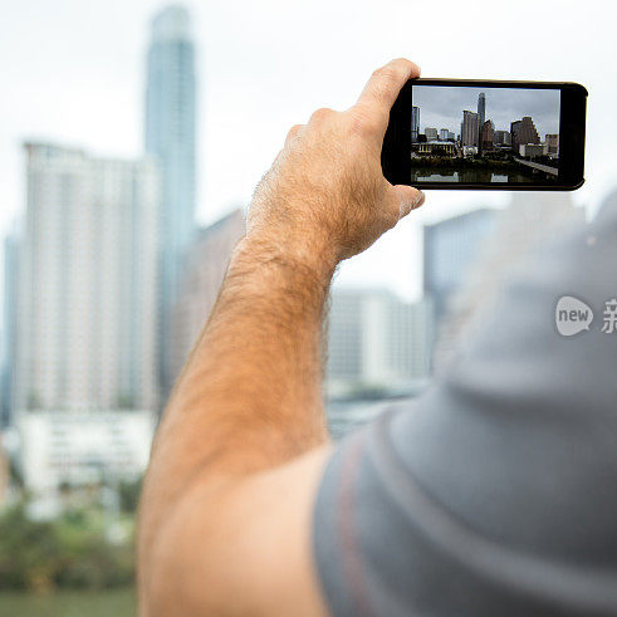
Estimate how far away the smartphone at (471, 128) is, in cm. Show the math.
Opposite edges: (384, 133), (586, 136)
Real size across the line of sight: about 13.5 cm
Size in pixels = sqrt((586 - 384)^2 + (136 - 133)^2) = 202 px
Focal length: about 780 px
Distance = focal length * real size / size in pixels = 780 * 13.5 / 202 = 52.1 cm
